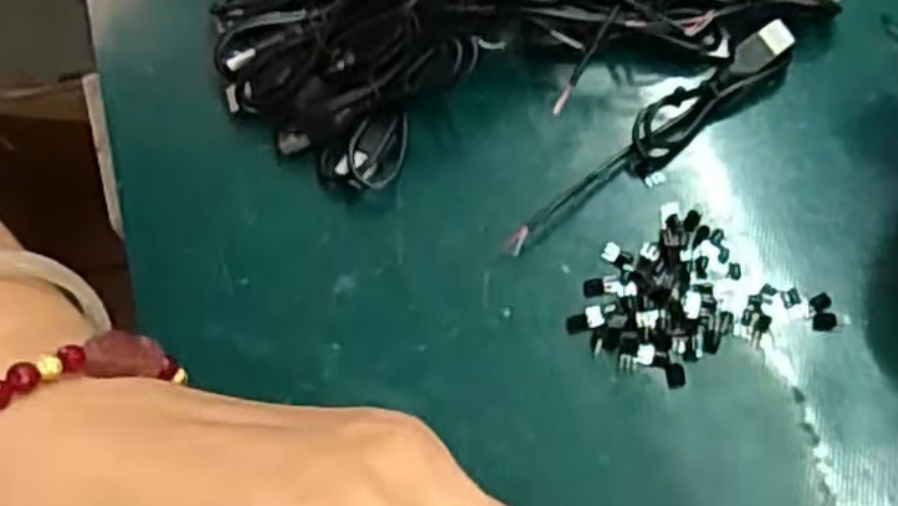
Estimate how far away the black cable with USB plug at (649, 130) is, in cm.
36.9
